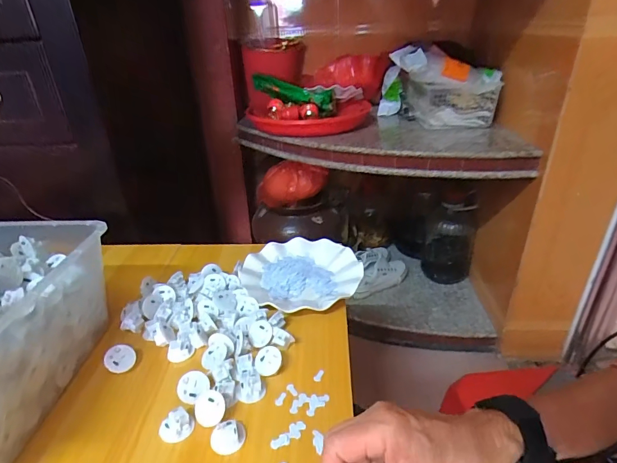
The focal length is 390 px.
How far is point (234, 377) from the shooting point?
0.44m

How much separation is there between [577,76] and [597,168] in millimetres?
217

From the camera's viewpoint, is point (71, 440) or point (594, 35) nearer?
point (71, 440)

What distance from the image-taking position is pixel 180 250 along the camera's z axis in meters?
0.71

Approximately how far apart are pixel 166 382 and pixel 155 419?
51 mm

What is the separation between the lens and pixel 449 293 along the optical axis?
127.9 centimetres

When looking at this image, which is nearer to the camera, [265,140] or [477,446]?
[477,446]

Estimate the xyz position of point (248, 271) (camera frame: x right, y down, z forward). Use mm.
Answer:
(-94, 61, 606)

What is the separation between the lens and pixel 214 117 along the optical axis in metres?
1.18

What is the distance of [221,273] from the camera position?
59.2 cm

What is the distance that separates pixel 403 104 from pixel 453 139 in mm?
247

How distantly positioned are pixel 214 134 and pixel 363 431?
1.09 m

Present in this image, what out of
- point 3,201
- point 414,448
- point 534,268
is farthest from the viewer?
point 534,268

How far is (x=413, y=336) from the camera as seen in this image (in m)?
1.14

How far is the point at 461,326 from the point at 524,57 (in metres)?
0.72

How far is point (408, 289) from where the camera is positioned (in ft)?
4.23

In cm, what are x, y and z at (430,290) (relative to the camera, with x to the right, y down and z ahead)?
(40.1, 19.4, 128.9)

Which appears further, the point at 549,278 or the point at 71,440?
the point at 549,278

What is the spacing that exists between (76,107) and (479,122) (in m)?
0.92

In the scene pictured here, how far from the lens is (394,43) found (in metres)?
1.40

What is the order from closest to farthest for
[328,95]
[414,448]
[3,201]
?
[414,448], [3,201], [328,95]

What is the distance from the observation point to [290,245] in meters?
0.67

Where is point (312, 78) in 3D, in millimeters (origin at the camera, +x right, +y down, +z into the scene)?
(11, -447, 1146)
